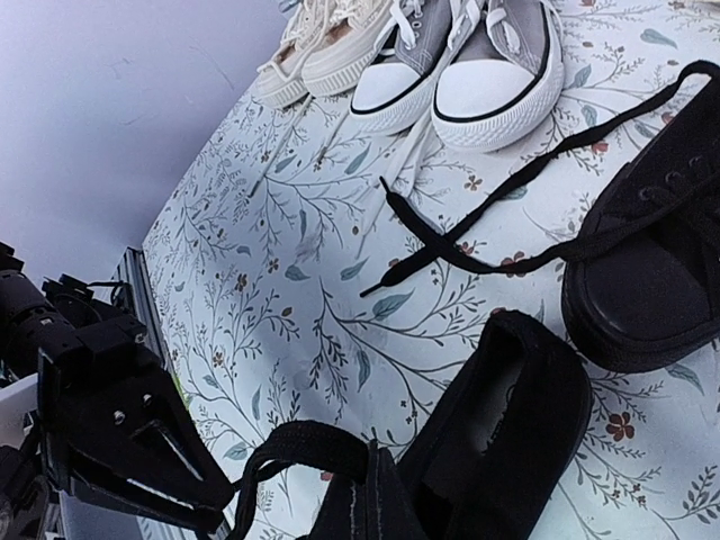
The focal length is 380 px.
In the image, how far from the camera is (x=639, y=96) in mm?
187

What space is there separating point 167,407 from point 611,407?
21.6 cm

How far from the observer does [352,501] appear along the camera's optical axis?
6.9 cm

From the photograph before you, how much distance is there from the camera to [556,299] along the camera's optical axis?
0.601ft

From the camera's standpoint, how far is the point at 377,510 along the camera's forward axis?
0.212ft

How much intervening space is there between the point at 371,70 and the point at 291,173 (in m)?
0.14

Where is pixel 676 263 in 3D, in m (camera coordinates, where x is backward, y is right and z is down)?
(-0.114, 0.122, -0.001)

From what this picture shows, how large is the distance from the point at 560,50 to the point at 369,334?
0.802 ft

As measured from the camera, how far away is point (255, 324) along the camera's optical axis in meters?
0.32

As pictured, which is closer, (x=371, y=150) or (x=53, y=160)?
(x=371, y=150)

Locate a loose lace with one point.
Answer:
(495,197)

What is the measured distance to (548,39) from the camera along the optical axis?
0.710ft

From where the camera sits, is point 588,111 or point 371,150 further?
point 371,150

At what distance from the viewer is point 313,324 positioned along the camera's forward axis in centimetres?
28.0

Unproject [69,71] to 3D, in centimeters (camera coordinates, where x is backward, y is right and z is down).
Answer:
(-44.9, -48.6, -32.5)

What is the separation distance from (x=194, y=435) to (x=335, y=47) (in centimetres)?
35.3

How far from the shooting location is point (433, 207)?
256mm

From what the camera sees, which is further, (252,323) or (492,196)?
(252,323)
